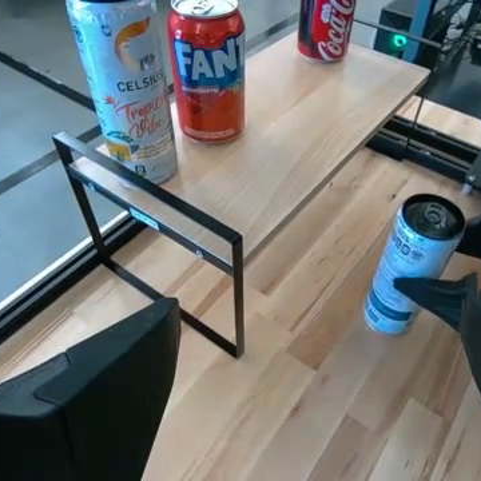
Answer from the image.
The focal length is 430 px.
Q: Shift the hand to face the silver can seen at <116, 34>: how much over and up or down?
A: Shift it 11.9 cm to the left and 8.9 cm up.
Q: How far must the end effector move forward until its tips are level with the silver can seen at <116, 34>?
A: Around 21.2 cm forward.
